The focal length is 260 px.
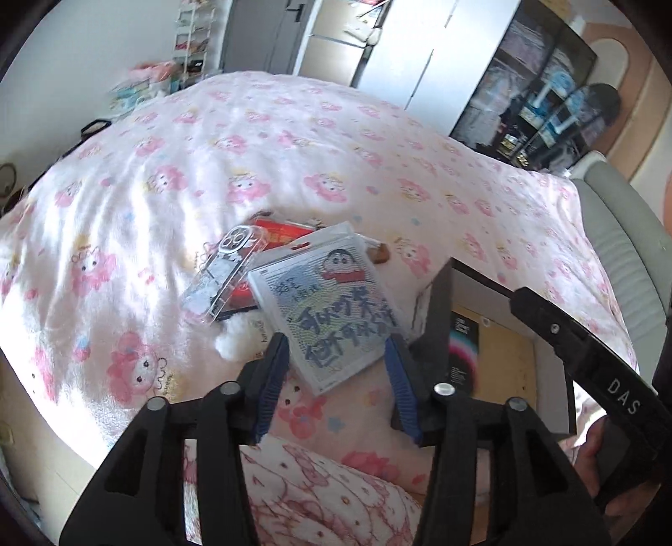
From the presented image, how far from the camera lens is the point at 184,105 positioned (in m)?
0.561

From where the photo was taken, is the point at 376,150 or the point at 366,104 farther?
the point at 366,104

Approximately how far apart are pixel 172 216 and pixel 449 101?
76.40 inches

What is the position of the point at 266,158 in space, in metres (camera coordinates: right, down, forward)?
(-0.144, -0.245, 0.498)

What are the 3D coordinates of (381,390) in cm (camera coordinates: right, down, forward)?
(6.2, 15.3, 31.1)

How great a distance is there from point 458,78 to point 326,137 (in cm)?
151.0

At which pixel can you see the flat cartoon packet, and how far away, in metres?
(326,307), 0.322 metres

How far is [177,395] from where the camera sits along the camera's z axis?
22.0cm

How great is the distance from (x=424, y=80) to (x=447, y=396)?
202.1 centimetres

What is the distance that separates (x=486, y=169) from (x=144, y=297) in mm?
1275

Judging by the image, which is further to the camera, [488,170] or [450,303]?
[488,170]

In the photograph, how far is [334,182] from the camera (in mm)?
517

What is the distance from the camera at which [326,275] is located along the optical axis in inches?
13.35

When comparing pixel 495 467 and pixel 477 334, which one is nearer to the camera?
pixel 495 467

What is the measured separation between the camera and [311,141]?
596 mm

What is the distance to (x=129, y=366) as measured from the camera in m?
0.206

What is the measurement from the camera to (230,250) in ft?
1.083

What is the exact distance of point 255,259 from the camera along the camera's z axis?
12.66 inches
